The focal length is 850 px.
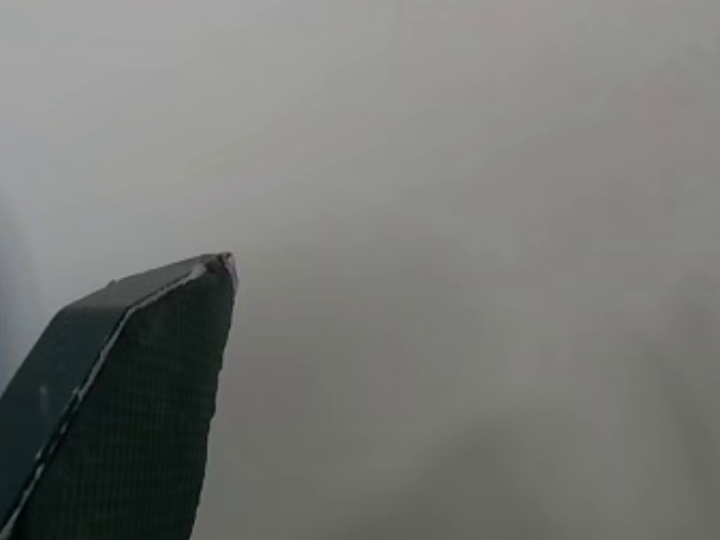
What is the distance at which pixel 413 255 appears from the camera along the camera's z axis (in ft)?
0.481

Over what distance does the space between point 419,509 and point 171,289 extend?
0.052 meters

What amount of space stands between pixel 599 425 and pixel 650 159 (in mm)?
54

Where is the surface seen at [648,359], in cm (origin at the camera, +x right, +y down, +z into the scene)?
(4.4, 1.4, 12.5)

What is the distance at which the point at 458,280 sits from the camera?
0.142 metres

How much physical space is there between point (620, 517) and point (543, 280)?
41mm

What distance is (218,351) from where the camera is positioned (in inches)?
3.93

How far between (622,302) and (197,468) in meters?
0.074

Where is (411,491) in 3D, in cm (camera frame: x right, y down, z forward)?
(0.7, 3.1, 12.0)

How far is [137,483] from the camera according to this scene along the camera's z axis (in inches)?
2.98

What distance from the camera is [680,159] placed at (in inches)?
5.79

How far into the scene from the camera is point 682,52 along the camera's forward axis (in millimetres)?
162

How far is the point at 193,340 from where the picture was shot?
0.091 meters

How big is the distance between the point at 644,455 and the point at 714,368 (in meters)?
0.017

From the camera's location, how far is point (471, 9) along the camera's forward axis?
182mm

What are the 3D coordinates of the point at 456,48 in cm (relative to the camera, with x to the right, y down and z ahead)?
(2.1, -4.8, 17.7)

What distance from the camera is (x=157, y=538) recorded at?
0.080 metres
